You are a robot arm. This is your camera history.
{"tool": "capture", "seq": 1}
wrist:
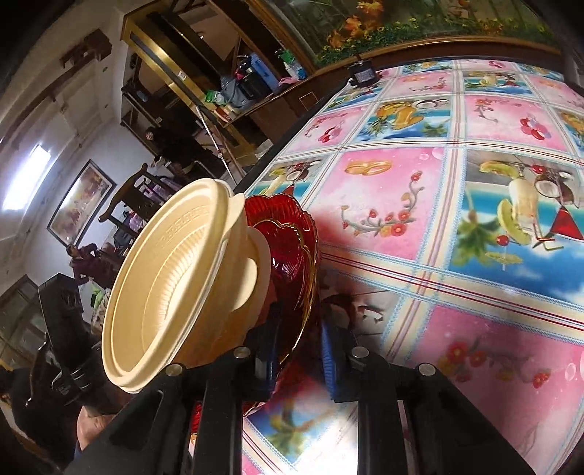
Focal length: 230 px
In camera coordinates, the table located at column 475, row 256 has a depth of 10.7 centimetres.
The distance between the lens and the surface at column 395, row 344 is 10.9 centimetres.
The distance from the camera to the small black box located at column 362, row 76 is 36.7 centimetres.
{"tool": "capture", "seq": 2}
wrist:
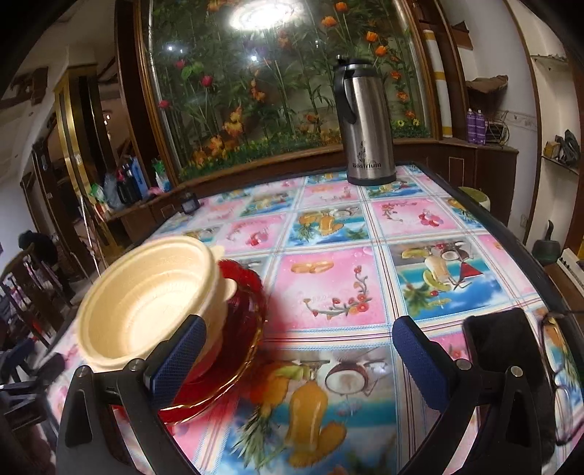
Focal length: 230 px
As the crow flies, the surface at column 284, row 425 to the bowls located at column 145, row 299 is 17.9 centimetres.
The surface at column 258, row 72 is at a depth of 101.3 centimetres.
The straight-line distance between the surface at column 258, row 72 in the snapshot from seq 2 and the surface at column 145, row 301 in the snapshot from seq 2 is 139.6 centimetres.
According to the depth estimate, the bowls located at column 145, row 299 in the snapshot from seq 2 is 19.1 centimetres from the camera.
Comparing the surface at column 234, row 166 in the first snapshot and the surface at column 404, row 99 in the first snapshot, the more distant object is the surface at column 234, row 166 in the first snapshot.
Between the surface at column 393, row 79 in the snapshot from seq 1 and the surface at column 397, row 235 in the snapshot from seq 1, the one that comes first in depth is the surface at column 397, row 235 in the snapshot from seq 1.
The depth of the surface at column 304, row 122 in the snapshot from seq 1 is 41.4 centimetres.
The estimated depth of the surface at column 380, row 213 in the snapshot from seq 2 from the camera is 37.1 centimetres.
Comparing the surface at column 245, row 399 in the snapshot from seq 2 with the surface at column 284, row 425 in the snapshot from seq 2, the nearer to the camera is the surface at column 284, row 425 in the snapshot from seq 2.
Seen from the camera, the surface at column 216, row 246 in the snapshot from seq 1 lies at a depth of 10.0 centimetres.
